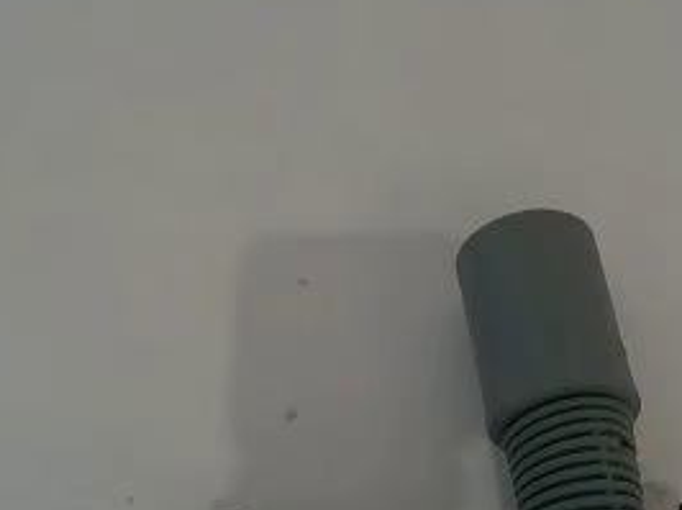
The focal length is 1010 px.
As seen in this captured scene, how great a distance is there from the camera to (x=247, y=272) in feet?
0.75

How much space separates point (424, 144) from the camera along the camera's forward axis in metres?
0.25

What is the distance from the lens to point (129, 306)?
22.9 cm

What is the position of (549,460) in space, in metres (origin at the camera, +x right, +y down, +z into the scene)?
(0.037, 0.036, 0.175)

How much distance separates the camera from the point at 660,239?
23.2cm

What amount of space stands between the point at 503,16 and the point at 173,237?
10.2 centimetres

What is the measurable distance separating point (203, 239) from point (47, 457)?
5.9 cm

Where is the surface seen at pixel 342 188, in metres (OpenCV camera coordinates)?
(0.001, -0.015, 0.240)

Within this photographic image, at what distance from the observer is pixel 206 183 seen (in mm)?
243

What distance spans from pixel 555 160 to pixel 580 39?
3.7cm

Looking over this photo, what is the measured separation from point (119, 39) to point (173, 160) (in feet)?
0.14

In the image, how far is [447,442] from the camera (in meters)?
0.21

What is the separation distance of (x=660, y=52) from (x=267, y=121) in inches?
3.97

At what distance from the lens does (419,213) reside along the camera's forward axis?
23.7 cm

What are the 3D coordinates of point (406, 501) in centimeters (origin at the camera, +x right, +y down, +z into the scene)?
(1.3, 5.0, 20.2)

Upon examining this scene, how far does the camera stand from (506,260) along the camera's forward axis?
0.20 metres

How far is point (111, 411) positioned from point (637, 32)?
0.16 meters

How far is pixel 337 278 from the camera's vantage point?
0.749ft

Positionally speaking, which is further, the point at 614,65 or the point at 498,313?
the point at 614,65

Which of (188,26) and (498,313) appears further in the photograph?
(188,26)
